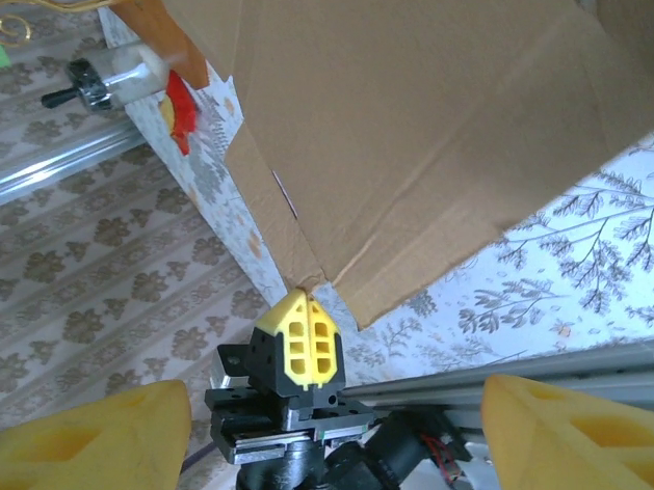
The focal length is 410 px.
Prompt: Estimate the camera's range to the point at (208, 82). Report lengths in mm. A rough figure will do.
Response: approx. 452 mm

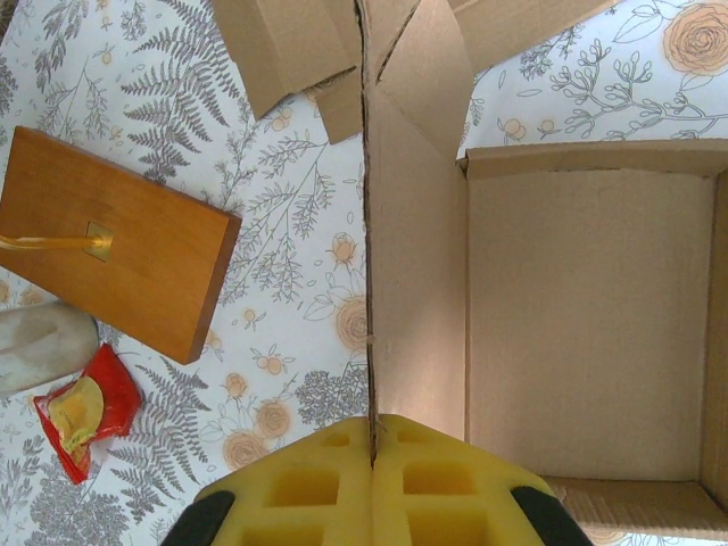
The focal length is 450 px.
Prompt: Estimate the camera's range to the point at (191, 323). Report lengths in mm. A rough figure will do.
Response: approx. 331 mm

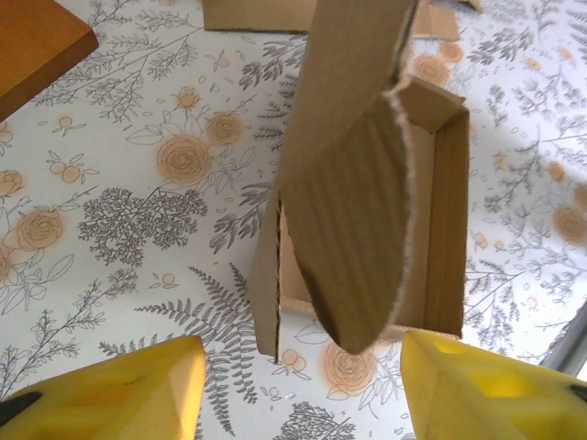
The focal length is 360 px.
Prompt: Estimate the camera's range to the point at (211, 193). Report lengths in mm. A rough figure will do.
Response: approx. 270 mm

